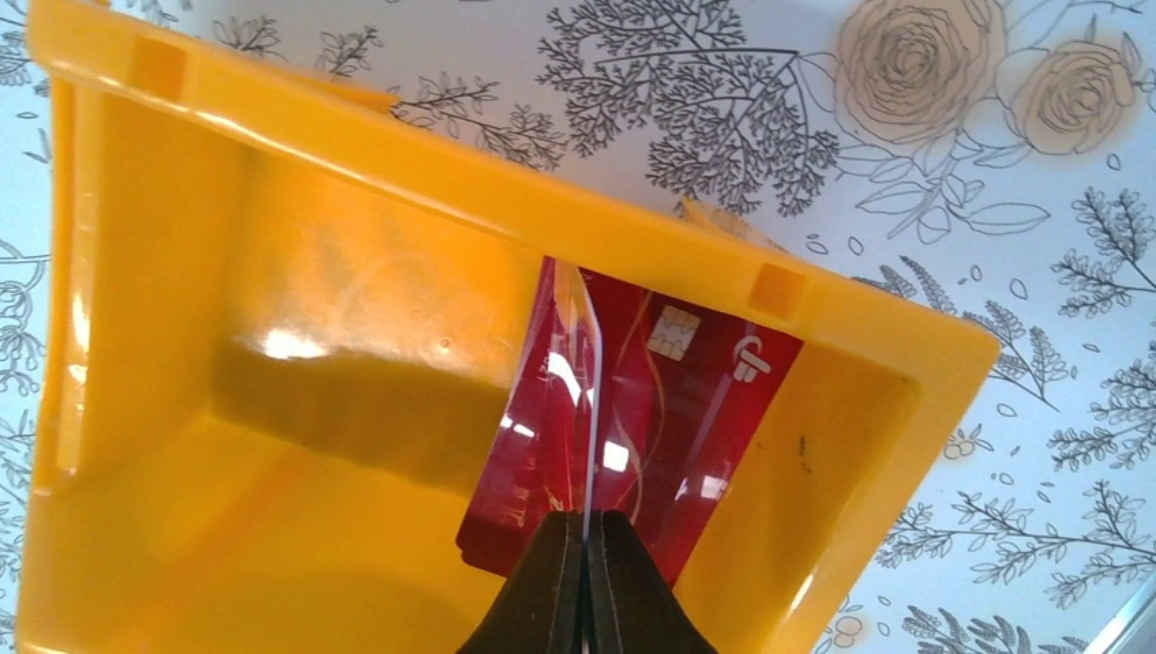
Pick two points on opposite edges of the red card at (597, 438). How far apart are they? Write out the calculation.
Actual size: about 5.4 cm
Edge pixels: (506, 410), (728, 480)
Size in pixels = sqrt((728 - 506)^2 + (480 - 410)^2) = 233 px
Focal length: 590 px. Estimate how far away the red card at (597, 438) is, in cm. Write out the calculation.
Depth = focal length * actual size / size in pixels = 590 * 5.4 / 233 = 13.7 cm
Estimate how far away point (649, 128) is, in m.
0.150
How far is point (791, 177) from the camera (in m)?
0.152
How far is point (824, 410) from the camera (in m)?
0.110
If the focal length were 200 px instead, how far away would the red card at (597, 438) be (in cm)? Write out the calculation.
Depth = focal length * actual size / size in pixels = 200 * 5.4 / 233 = 4.6 cm
